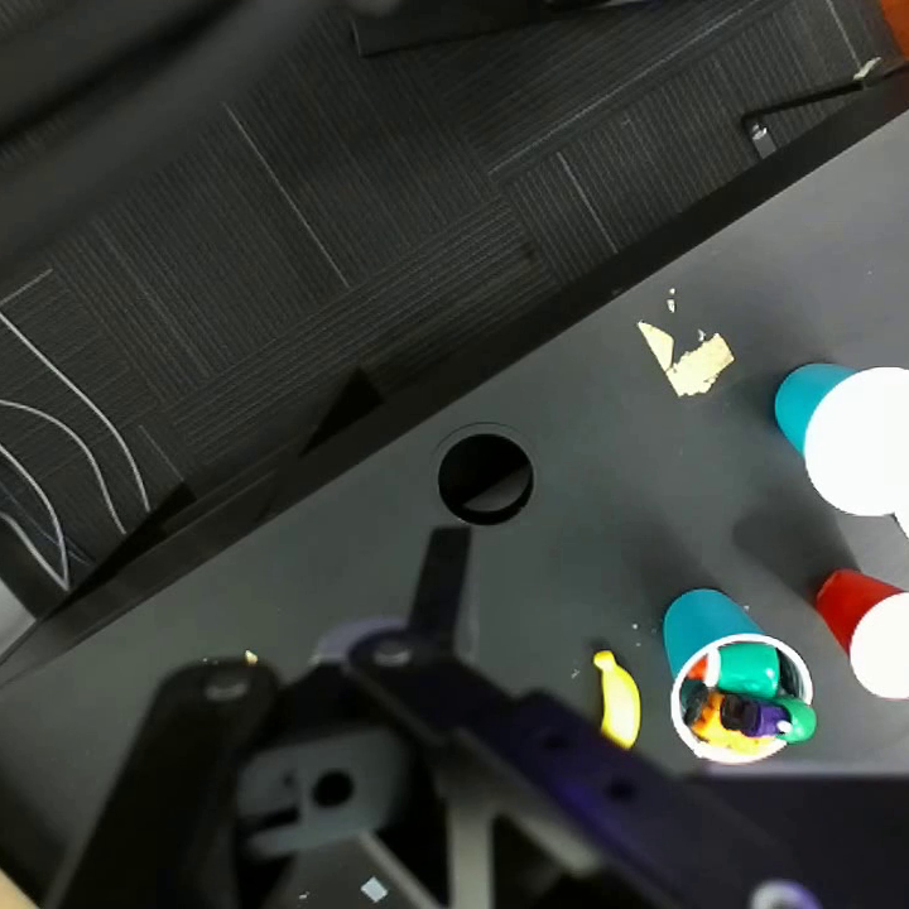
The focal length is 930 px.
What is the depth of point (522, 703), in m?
0.097
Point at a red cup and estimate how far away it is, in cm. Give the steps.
Pixel: (890, 623)
Opposite edges: (864, 687), (898, 589)
Apparent size = sqrt((898 - 864)^2 + (687 - 589)^2) = 104 px
Actual size: about 7.4 cm
Depth = focal length * actual size / apparent size = 930 * 7.4 / 104 = 66.2 cm
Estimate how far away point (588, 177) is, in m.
1.387
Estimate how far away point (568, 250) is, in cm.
141.5
